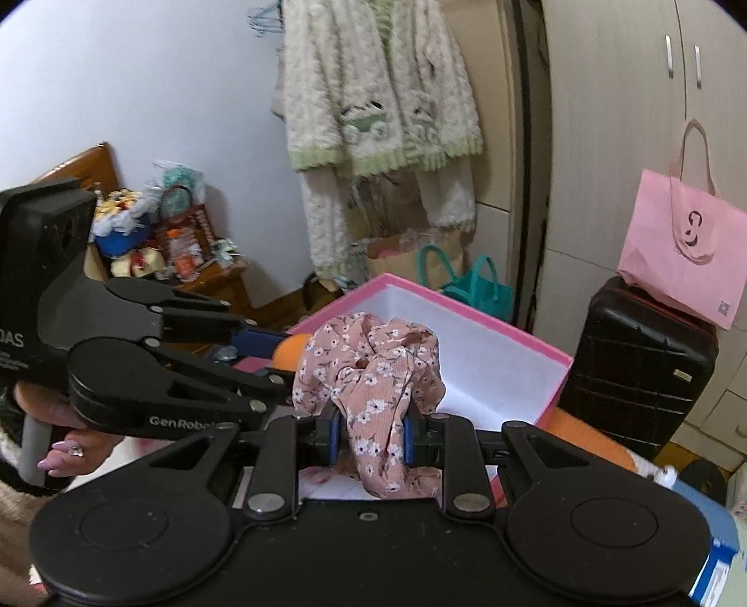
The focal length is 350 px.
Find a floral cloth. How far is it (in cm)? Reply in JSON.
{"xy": [369, 374], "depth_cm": 12.3}
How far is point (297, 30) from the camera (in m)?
0.590
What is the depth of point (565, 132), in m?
0.663
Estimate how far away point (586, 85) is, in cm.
54.9
